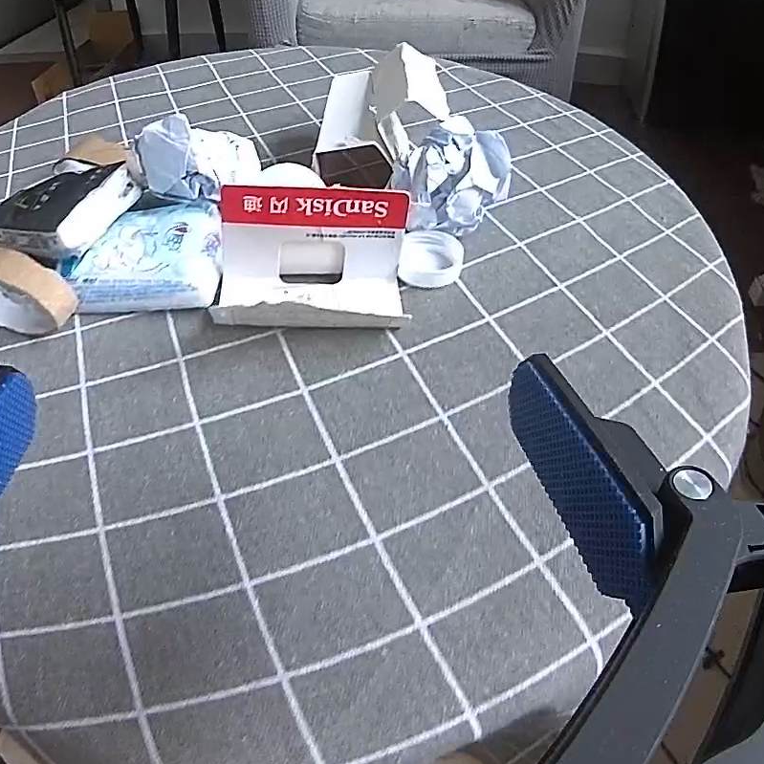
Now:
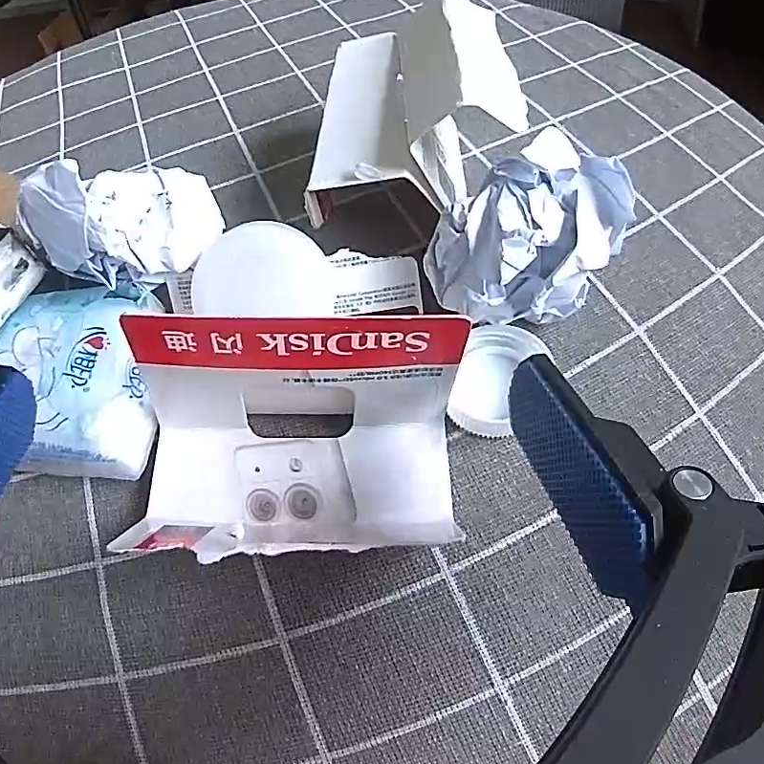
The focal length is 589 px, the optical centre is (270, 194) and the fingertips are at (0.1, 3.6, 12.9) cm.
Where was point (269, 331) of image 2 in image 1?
[303, 196]
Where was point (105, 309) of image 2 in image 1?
[187, 212]
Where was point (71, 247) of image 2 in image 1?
[172, 170]
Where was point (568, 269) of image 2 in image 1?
[464, 183]
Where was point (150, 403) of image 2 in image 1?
[219, 261]
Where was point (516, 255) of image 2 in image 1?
[435, 175]
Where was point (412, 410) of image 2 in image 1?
[378, 265]
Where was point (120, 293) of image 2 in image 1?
[196, 204]
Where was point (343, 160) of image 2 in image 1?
[337, 137]
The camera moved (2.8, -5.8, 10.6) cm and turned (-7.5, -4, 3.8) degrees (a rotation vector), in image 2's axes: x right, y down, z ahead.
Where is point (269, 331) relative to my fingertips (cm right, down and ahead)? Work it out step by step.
In image 1: (303, 196)
Lens distortion: small
Corrected for the turn = (303, 196) rotated by (7.5, 4, -3.8) degrees = (342, 115)
Shift in y = 115 - 331 = -216 px
Pixels from centre = 115 - 194 = -79 px
Depth = (focal length × move down - pixels from centre × move ahead) / shift = (589 × (-5.8) - (-79) × 10.6) / (-216) = (-3416.2 - (-837.4)) / (-216) = -2578.8 / (-216) = 11.9 cm
Right of the camera = (x - centre x) × depth / focal length = (269 - 270) × 11.9 / 589 = 0.0 cm
Down from the camera = (y - centre y) × depth / focal length = (331 - 194) × 11.9 / 589 = 2.8 cm
Offset = (right, down, depth) - fingertips = (0.0, 2.8, 11.9) - (0.1, 3.6, 12.9) = (-0.1, -0.8, -1.0) cm
Is that point where the fingertips would close? maybe
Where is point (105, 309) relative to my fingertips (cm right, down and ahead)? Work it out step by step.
In image 1: (187, 212)
Lens distortion: small
Corrected for the turn = (187, 212) rotated by (7.5, 4, -3.8) degrees = (227, 139)
Shift in y = 139 - 309 = -170 px
Pixels from centre = 139 - 194 = -55 px
Depth = (focal length × move down - pixels from centre × move ahead) / shift = (589 × (-5.8) - (-55) × 10.6) / (-170) = (-3416.2 - (-583)) / (-170) = -2833.2 / (-170) = 16.7 cm
Right of the camera ≈ -4.9 cm
Down from the camera ≈ 3.4 cm
Offset = (right, down, depth) - fingertips = (-4.9, 3.4, 16.7) - (0.1, 3.6, 12.9) = (-5.0, -0.2, 3.8) cm
Is that point where the fingertips would close? no
